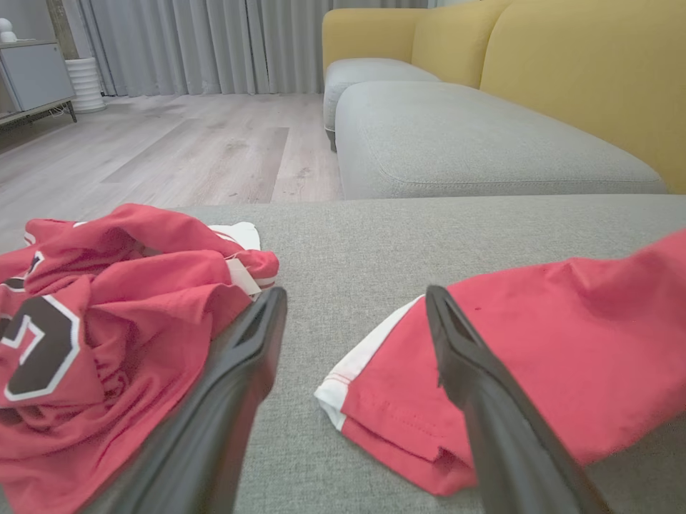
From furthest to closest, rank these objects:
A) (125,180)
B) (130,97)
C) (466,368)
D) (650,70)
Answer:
(130,97), (125,180), (650,70), (466,368)

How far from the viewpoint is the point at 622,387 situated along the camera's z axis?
0.531 ft

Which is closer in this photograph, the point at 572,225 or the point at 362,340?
the point at 362,340

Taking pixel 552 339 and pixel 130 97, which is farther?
pixel 130 97

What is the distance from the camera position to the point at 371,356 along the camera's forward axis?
0.191m

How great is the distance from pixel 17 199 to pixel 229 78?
2.471 m

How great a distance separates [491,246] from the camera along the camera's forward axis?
30.2 centimetres

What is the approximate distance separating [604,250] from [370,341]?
0.235m

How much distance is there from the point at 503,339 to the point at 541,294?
0.050 metres

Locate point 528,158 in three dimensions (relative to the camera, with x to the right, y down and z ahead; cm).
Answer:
(33.1, -17.7, 61.2)

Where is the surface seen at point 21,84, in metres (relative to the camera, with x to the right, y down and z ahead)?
(-1.799, -0.967, 1.951)

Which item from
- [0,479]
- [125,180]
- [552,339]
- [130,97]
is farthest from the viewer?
[130,97]

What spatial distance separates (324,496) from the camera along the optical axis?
0.145 metres

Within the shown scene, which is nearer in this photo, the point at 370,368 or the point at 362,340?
the point at 370,368

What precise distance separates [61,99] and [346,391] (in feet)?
9.800

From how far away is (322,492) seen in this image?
0.479 feet

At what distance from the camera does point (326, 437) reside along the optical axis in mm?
166

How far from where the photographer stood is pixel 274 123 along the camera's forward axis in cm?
235.0

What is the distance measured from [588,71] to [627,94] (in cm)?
16.5

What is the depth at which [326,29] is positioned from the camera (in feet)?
8.747

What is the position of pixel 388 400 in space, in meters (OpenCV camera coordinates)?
(0.023, 0.073, 0.173)

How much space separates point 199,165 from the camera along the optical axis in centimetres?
166.0

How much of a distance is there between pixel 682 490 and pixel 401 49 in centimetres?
290.1
